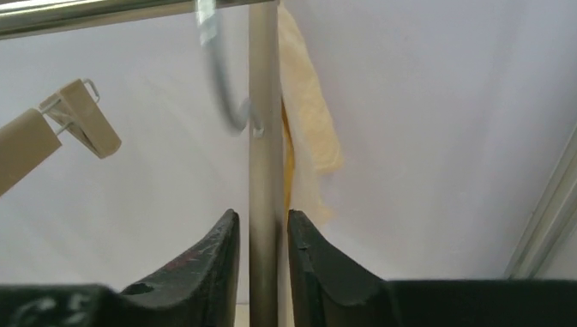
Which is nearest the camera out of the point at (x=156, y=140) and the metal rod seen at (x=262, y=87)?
The metal rod seen at (x=262, y=87).
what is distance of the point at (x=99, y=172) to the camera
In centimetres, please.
41.7 centimetres.
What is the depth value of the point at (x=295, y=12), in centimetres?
30.4 centimetres.
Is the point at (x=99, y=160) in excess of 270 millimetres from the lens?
Yes.
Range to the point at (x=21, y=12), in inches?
3.4 inches.
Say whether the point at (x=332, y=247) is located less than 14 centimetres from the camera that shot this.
Yes.
